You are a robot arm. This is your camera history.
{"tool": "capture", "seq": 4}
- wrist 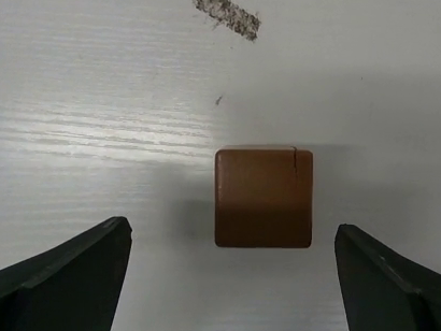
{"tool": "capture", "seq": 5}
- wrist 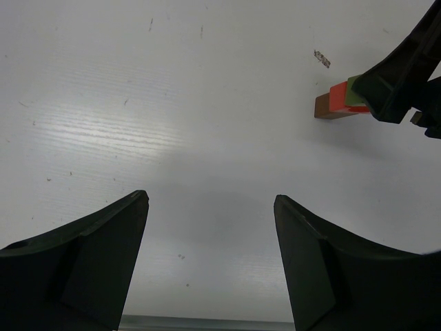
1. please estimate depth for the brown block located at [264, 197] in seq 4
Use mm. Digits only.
123
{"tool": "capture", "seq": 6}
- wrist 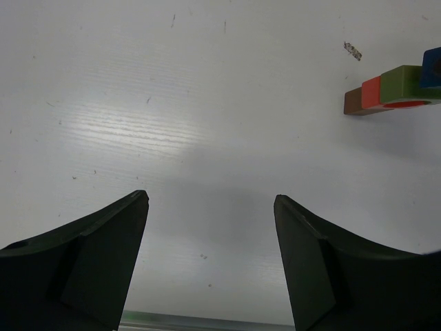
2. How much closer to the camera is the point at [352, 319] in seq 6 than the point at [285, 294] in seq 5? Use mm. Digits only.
321
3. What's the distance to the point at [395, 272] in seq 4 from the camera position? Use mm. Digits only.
94
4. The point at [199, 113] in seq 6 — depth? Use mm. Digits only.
344
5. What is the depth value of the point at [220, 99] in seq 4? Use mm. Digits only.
182
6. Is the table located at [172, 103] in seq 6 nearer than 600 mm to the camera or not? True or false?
True
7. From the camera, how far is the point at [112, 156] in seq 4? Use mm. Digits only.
186
